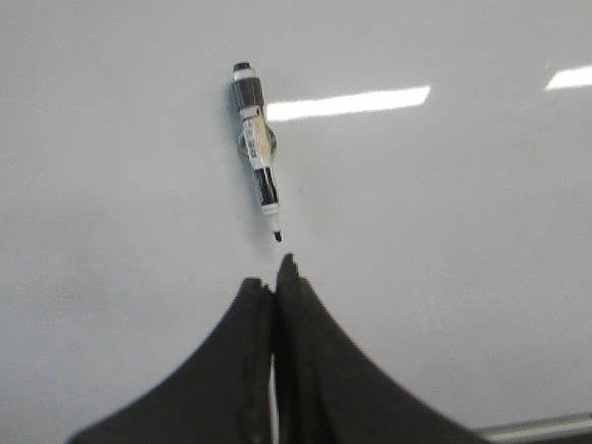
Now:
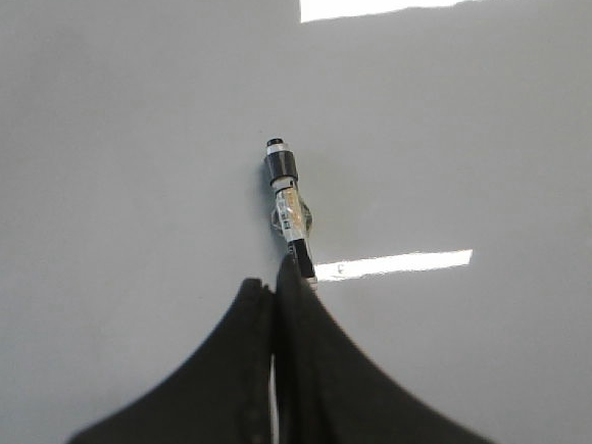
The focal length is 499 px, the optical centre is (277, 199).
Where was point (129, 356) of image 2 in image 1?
[111, 264]
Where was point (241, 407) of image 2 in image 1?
on the gripper
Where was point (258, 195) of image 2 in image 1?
[225, 116]
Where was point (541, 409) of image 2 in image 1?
[457, 302]
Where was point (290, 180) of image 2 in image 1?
[256, 108]
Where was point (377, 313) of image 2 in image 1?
[331, 227]
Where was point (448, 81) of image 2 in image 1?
out of view
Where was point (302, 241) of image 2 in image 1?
[267, 169]
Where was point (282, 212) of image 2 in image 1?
[248, 140]
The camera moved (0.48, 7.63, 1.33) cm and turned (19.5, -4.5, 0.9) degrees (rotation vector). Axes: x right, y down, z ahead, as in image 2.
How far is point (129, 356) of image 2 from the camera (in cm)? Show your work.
Match in image 1: (111, 264)
Lens distortion: small
Without the rotation = (111, 264) rotated by (-19.5, 4.5, -0.9) degrees = (141, 451)
Shift in y = 451 - 356 = 95 px
Pixels from centre = 451 - 199 = 252 px
Depth = (focal length * move down - pixels from centre * move ahead) / shift = (499 * 7.63 - 252 * 1.33) / 95 = (3807.37 - 335.16) / 95 = 3472.21 / 95 = 36.5 cm
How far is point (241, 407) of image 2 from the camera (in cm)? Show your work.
Match in image 1: it moves with the camera, so can't triangulate
Depth: about 6.8 cm
